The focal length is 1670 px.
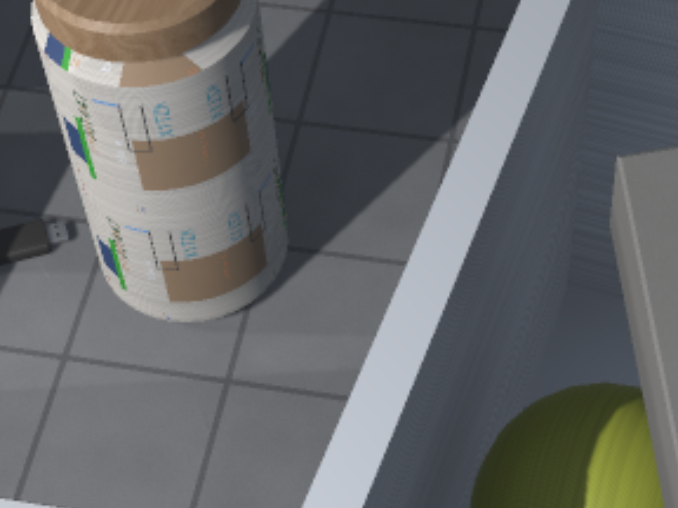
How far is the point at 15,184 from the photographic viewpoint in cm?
59.1

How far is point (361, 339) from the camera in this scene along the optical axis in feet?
1.790

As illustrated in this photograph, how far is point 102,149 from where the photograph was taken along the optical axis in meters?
0.480

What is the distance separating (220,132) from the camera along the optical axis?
478mm

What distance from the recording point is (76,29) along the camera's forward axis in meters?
0.443

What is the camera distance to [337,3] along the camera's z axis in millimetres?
635

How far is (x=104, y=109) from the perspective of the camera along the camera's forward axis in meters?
0.463

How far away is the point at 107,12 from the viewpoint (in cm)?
44.2

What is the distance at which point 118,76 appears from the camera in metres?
0.453
